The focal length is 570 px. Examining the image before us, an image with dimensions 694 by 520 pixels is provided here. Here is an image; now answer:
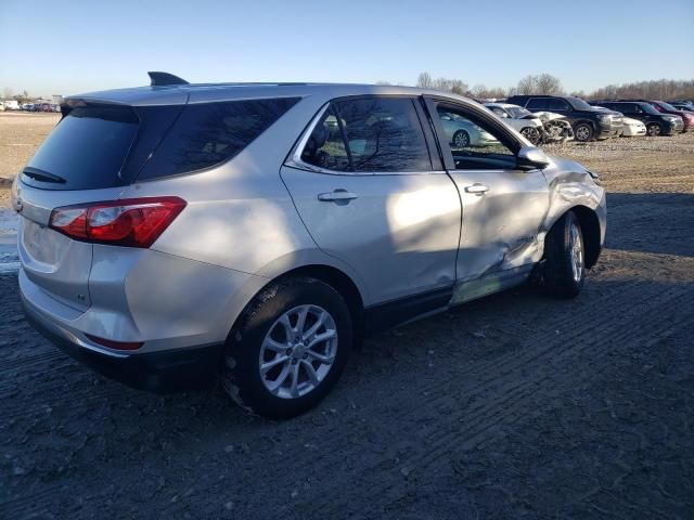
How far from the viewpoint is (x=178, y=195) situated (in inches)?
102

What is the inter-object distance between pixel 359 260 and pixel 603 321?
2.30 m

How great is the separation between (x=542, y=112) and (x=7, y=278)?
21.3 metres

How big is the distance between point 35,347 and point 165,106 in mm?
2225

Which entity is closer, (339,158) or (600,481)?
(600,481)

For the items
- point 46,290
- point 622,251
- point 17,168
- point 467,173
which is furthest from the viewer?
point 17,168

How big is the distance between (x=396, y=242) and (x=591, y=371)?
1507 mm

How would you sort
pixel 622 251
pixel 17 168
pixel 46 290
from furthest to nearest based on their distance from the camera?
pixel 17 168
pixel 622 251
pixel 46 290

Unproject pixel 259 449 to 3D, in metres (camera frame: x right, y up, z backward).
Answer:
(-0.44, -0.95, -2.89)

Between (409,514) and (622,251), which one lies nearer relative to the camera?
(409,514)

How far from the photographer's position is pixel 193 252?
2.59m

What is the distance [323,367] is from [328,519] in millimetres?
961

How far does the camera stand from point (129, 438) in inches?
117

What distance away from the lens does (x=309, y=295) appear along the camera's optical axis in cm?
301

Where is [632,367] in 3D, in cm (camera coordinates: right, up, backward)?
(182, -69, -365)

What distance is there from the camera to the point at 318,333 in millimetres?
3174

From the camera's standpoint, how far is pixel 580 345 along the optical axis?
402 centimetres

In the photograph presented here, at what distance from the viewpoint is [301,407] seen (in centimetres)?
314

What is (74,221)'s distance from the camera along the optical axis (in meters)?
2.56

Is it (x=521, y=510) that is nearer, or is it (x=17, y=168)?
(x=521, y=510)

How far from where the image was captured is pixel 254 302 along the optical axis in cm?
284

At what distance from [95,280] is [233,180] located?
77 cm

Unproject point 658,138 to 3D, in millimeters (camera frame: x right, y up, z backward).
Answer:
(14526, 5684, -26734)
